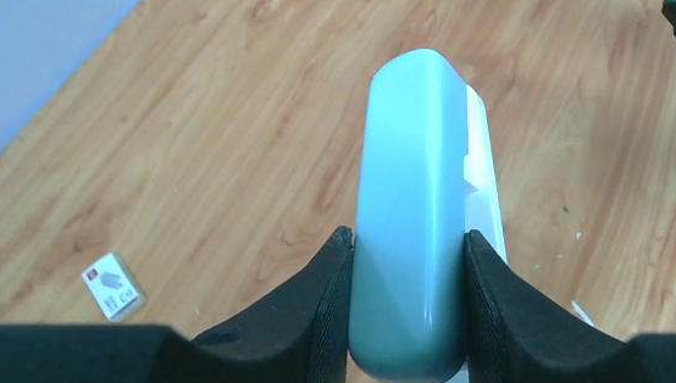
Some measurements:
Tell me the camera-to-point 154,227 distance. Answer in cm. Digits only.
52
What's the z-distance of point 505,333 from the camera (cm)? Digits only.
7
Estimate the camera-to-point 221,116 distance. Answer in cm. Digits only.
57
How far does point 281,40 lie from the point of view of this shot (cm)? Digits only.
60
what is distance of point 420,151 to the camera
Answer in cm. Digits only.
15
